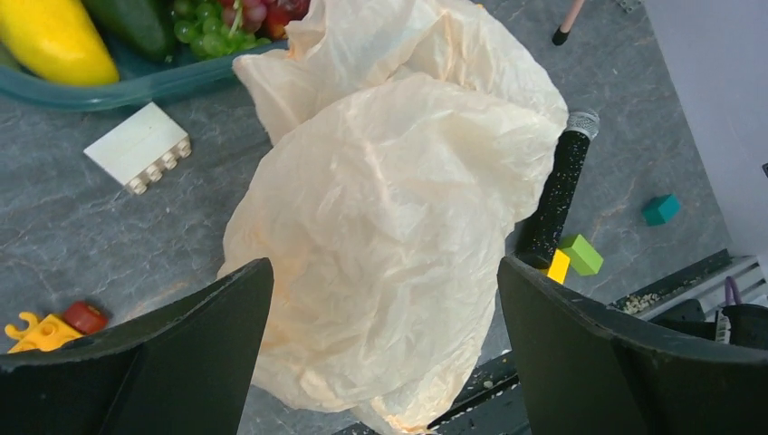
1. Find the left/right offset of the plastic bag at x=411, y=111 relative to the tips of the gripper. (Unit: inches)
right by 0.5 inches
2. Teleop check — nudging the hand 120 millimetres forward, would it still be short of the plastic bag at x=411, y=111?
no
